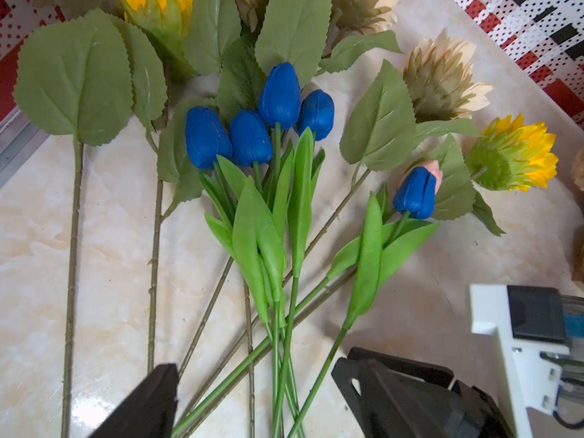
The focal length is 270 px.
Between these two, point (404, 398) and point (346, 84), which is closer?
point (404, 398)

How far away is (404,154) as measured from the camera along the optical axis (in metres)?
0.260

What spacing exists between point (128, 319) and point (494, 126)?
0.397 m

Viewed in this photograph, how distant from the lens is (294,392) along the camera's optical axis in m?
0.231

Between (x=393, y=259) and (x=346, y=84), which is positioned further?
(x=346, y=84)

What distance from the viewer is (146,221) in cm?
21.6

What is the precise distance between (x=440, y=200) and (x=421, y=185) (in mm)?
54

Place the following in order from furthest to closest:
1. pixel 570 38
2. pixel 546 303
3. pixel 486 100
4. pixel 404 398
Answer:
1. pixel 570 38
2. pixel 486 100
3. pixel 546 303
4. pixel 404 398

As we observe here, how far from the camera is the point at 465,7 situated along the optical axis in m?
0.420

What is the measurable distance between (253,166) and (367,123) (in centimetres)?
13.1

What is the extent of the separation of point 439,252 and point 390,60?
215 millimetres

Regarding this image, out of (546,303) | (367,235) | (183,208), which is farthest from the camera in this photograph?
(367,235)

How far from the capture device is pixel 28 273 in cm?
18.2

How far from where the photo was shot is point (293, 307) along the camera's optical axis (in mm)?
229

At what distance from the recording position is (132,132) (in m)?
0.222

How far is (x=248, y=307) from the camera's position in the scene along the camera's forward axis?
9.06 inches

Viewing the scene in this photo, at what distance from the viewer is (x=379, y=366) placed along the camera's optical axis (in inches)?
3.67

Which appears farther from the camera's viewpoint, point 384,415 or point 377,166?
point 377,166

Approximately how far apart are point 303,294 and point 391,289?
0.097 metres

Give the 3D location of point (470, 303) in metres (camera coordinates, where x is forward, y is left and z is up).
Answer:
(0.195, -0.119, -0.054)

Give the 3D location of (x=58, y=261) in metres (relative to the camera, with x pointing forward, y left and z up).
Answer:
(0.190, 0.177, -0.030)

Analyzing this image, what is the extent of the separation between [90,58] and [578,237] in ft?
1.898

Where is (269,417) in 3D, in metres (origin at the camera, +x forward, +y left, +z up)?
(0.230, 0.020, -0.159)
